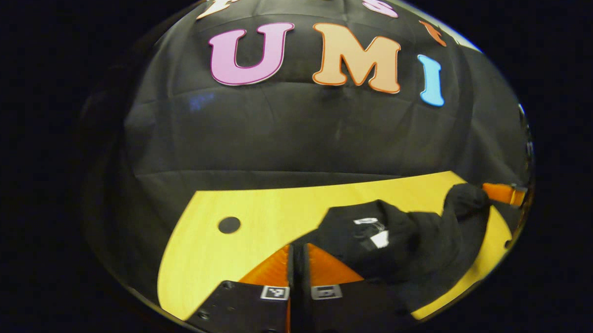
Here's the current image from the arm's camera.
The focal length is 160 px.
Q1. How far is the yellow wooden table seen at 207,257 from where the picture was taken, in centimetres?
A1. 19.3 centimetres.

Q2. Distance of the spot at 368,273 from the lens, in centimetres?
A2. 15.7 centimetres.

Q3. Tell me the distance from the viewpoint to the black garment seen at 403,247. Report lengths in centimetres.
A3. 19.0 centimetres.

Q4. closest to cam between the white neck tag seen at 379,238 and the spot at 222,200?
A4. The white neck tag seen at 379,238.

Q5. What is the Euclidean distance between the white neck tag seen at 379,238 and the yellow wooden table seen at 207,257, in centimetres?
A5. 31.4 centimetres.

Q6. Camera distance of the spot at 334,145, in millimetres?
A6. 505 millimetres.

